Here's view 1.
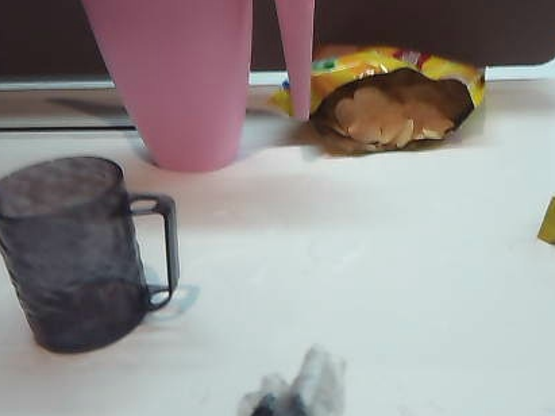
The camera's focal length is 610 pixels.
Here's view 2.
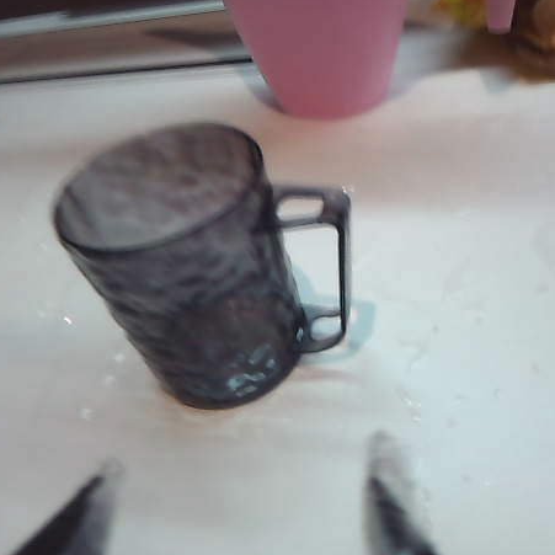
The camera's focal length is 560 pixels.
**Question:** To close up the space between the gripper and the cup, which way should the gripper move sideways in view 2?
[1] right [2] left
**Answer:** 2

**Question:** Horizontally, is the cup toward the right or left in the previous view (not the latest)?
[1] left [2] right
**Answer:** 1

